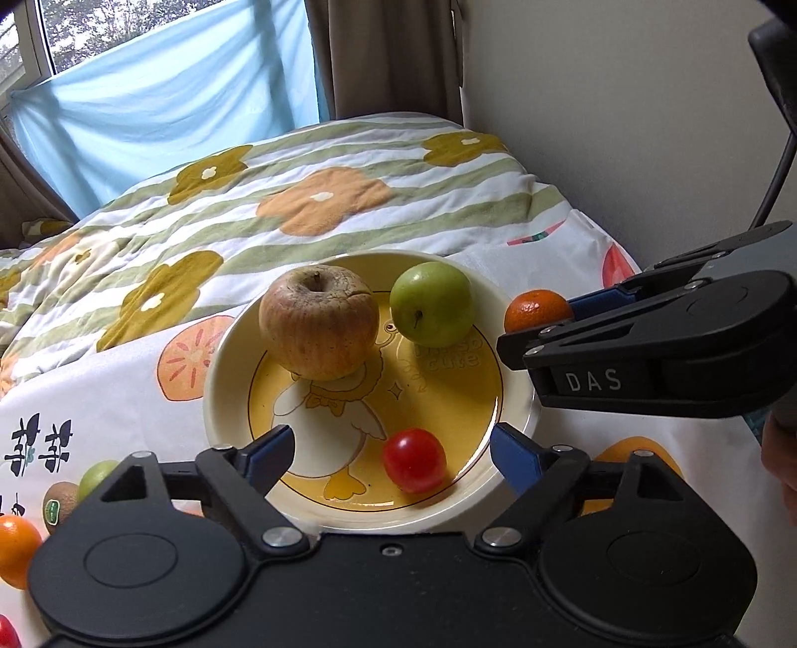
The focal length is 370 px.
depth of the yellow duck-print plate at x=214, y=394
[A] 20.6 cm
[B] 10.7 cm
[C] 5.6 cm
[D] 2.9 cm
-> [A]
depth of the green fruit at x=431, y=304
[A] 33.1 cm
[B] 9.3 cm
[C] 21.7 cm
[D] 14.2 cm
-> [C]
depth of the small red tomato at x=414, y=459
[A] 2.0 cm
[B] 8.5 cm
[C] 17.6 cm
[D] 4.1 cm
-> [C]
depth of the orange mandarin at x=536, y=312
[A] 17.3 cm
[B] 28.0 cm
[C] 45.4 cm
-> [A]
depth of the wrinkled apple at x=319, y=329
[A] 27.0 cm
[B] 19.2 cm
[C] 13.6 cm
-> [B]
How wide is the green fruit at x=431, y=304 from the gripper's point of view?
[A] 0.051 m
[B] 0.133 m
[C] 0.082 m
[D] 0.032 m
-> [A]
